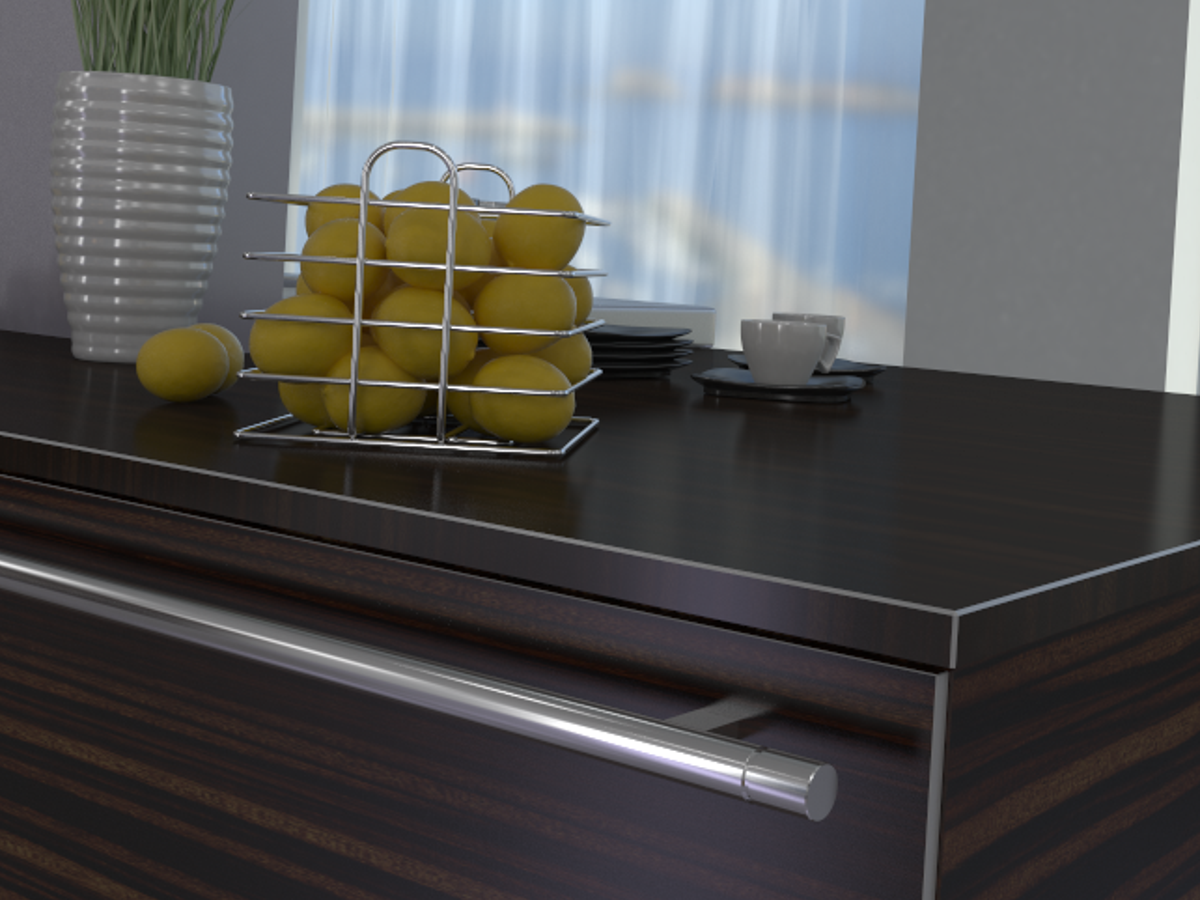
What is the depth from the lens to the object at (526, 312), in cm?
99.7
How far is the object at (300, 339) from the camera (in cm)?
96.5
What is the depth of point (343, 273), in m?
0.96
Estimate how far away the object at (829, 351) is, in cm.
177.0
